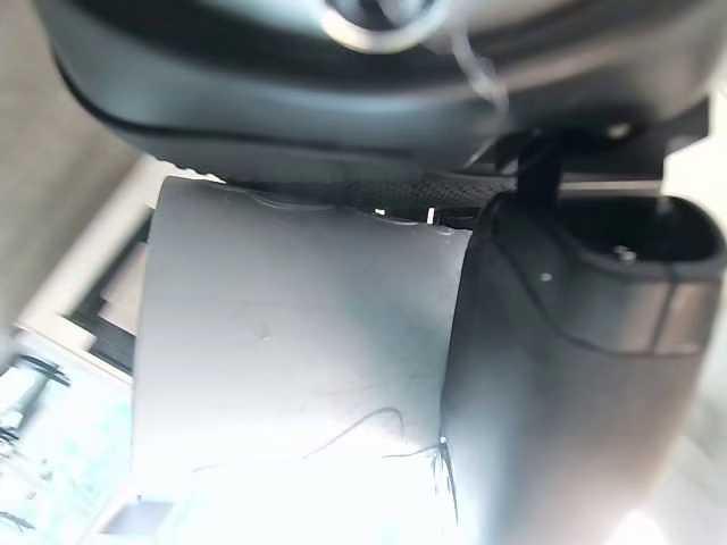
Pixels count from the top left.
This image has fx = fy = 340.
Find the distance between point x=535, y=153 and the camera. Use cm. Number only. 5.2
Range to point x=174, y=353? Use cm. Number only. 6.8
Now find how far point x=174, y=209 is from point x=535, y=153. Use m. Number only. 0.070
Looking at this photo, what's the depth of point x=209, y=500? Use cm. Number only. 7.1
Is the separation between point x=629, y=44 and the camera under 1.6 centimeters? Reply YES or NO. NO
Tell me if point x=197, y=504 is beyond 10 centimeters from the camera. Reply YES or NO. NO
